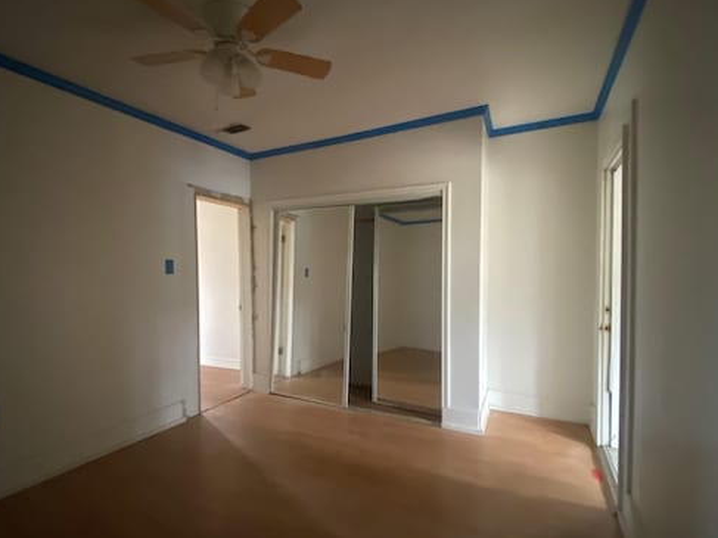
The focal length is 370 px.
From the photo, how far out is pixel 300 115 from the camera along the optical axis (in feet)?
9.97

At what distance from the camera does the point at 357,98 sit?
2.76m

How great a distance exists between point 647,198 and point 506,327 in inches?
80.7

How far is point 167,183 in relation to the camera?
3.04 metres

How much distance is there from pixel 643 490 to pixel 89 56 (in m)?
3.53

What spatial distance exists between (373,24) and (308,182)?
1884 mm

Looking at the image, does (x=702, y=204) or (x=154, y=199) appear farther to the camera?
(x=154, y=199)

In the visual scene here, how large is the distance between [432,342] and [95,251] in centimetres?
309

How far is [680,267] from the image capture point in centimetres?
127

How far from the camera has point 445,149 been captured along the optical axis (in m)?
3.12

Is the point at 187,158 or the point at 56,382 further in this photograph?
the point at 187,158

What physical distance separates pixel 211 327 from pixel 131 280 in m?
2.49

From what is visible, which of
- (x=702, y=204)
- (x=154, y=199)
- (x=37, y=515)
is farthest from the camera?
(x=154, y=199)

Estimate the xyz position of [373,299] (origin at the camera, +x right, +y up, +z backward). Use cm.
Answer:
(12, -30, -360)

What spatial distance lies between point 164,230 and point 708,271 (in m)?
3.21

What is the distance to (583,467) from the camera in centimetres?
255

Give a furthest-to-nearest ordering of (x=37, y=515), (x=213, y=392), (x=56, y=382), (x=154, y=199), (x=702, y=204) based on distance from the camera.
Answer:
(x=213, y=392) → (x=154, y=199) → (x=56, y=382) → (x=37, y=515) → (x=702, y=204)

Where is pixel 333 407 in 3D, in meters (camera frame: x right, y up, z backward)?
(-0.26, -1.33, -3.56)

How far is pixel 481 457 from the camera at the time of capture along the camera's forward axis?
2.64 m

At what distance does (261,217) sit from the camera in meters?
3.91

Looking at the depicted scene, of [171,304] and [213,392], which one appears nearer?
[171,304]

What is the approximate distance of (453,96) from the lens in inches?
110

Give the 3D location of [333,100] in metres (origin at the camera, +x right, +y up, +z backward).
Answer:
(-0.20, 1.24, -2.80)
